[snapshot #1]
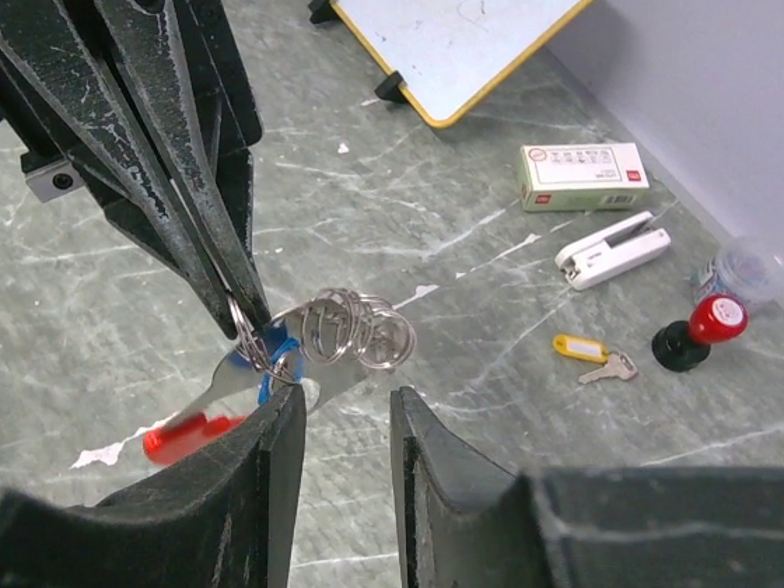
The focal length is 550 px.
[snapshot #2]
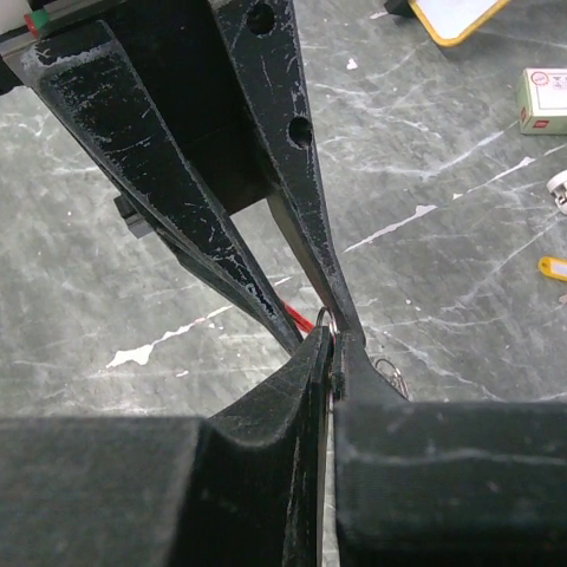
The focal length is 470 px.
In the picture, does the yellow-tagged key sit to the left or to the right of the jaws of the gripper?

right

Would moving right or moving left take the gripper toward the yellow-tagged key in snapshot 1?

right

